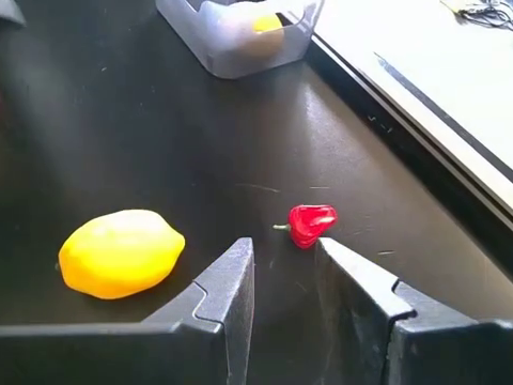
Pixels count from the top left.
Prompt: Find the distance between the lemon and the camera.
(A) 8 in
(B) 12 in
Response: A

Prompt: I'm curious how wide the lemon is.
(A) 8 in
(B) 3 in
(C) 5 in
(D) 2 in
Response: D

